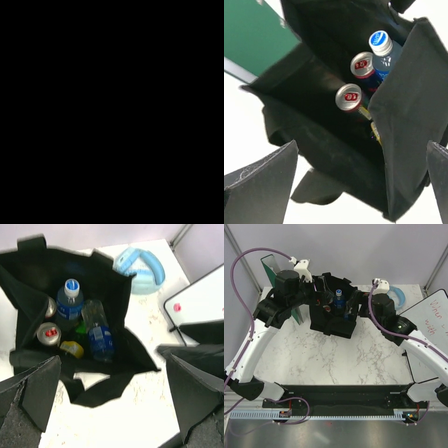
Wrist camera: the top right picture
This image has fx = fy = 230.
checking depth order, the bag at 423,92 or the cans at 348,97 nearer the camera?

The bag is nearer the lens.

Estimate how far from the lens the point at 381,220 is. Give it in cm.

I'd say 42.6cm.

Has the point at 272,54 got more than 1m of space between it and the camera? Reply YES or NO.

NO

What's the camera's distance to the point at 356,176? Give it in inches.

The point at 356,176 sits about 9.6in away.

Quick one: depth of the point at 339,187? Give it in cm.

Looks like 22.3cm.

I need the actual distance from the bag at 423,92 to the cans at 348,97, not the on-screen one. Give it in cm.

16.0cm or so.

